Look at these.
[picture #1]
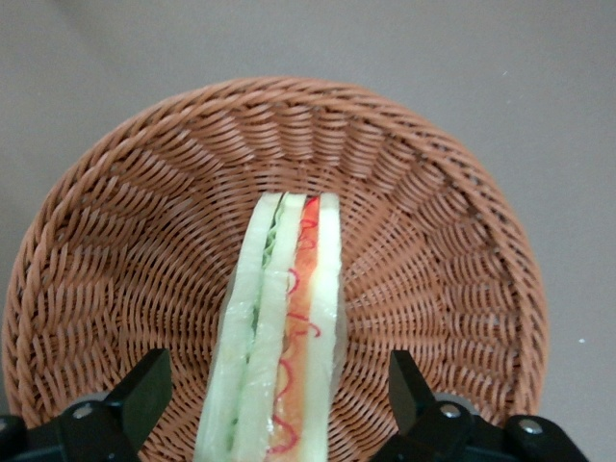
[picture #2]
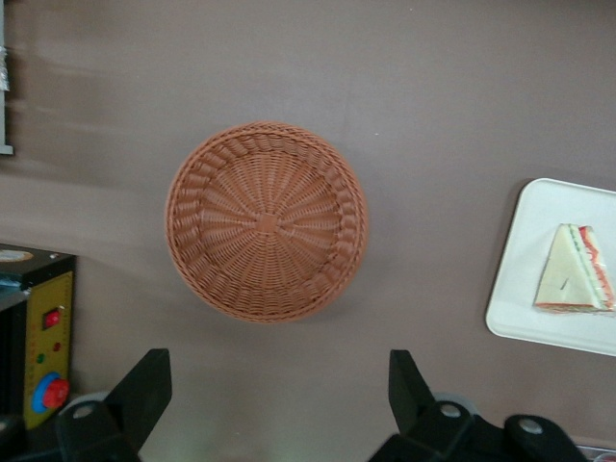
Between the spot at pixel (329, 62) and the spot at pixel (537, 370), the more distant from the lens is the spot at pixel (537, 370).
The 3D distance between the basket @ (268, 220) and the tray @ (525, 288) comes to 43.4 centimetres.
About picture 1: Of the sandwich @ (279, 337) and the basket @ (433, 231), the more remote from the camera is the basket.
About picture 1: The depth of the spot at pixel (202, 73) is 24.2 centimetres.
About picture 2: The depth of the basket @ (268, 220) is 57.8 centimetres.
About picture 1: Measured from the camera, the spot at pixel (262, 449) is 13.0 centimetres away.
